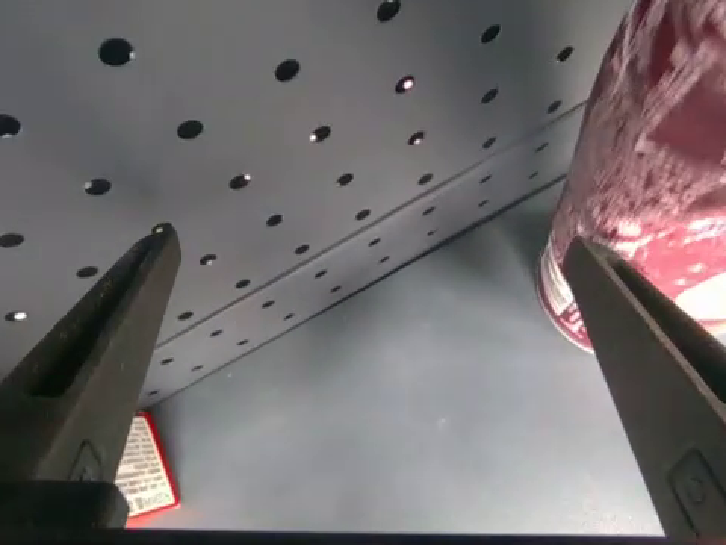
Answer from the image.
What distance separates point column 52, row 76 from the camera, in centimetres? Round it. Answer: 9 cm
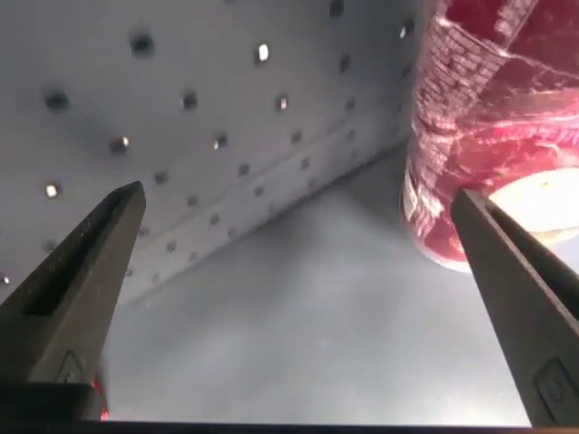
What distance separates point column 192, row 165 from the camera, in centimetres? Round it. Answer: 16 cm
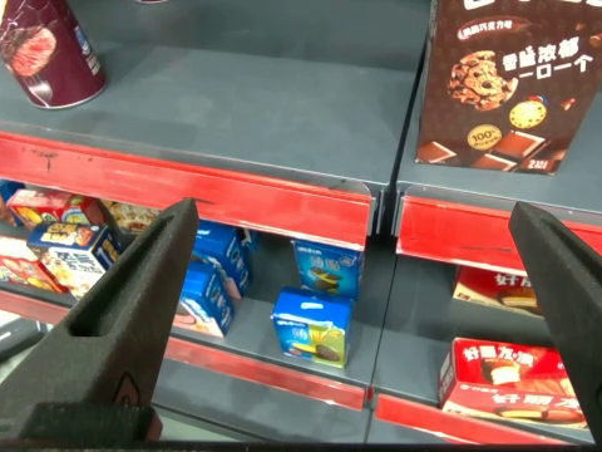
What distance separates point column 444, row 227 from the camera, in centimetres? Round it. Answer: 27 cm
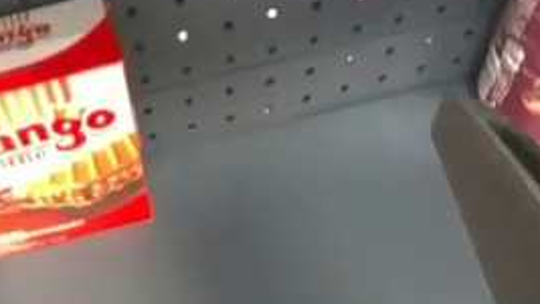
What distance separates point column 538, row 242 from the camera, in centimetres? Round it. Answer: 10 cm
